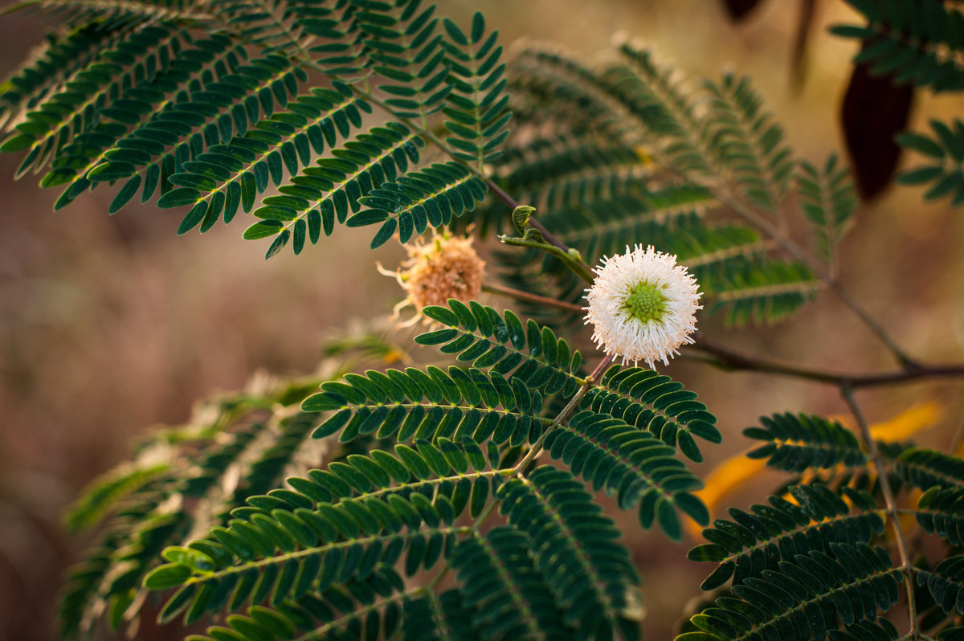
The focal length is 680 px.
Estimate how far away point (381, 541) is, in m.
0.11
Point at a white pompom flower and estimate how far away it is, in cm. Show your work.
Location: (642, 305)
Edge pixels: (636, 245), (651, 367)
Size in pixels = sqrt((651 - 636)^2 + (367 - 245)^2) = 123 px
Physical size ≈ 2.2 cm
Depth = focal length * physical size / size in pixels = 680 * 2.2 / 123 = 12.2 cm
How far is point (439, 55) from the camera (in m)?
0.14
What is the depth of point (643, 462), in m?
0.11
